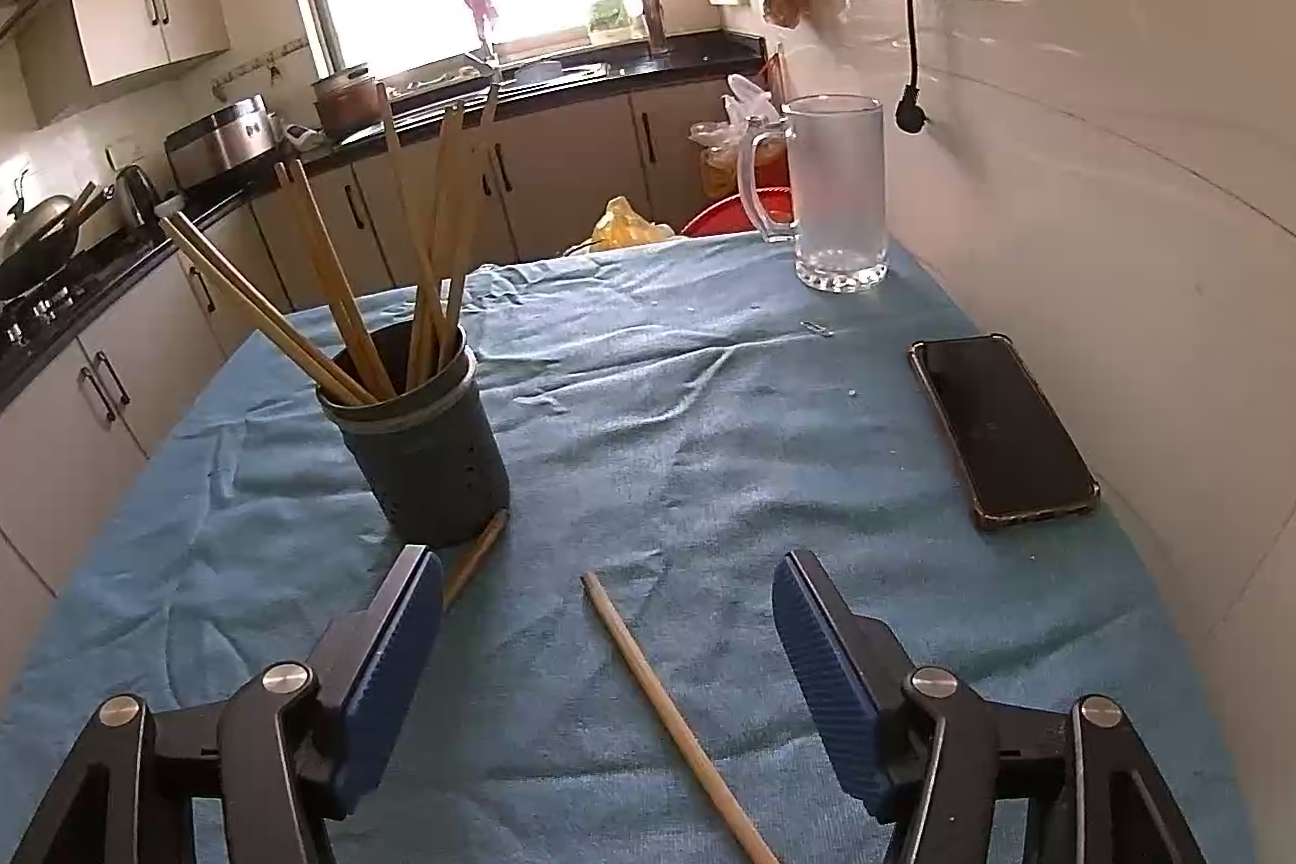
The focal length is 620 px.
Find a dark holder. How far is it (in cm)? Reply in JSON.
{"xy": [425, 452], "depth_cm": 28.8}
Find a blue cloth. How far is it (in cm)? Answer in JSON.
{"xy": [536, 849], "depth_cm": 18.4}
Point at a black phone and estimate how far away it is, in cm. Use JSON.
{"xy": [1019, 465], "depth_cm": 27.8}
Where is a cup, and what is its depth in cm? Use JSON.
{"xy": [830, 131], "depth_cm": 40.7}
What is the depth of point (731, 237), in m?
0.594
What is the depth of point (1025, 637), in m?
0.209
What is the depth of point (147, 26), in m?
1.212
